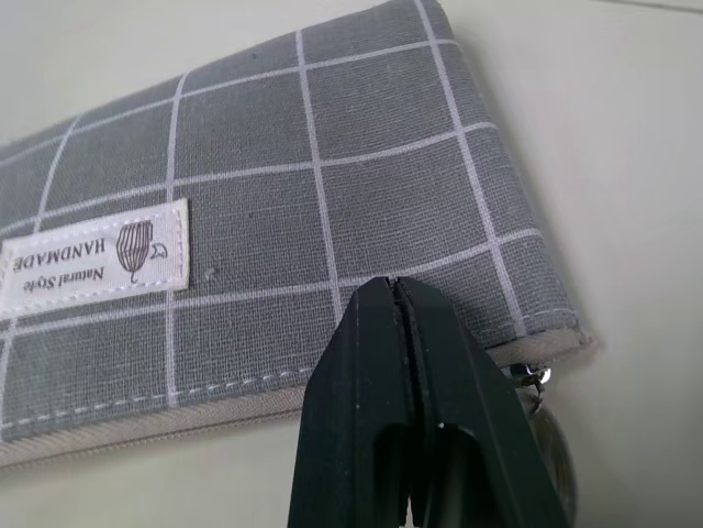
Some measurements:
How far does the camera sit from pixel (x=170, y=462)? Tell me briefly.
Approximately 3.9in.

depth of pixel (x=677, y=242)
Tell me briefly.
It's 4.0in away.

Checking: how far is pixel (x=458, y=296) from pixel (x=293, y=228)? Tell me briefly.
Roughly 1.7in in a straight line.

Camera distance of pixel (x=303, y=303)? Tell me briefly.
Looks like 3.9in.

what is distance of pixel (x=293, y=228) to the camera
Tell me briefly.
The depth is 4.3in.

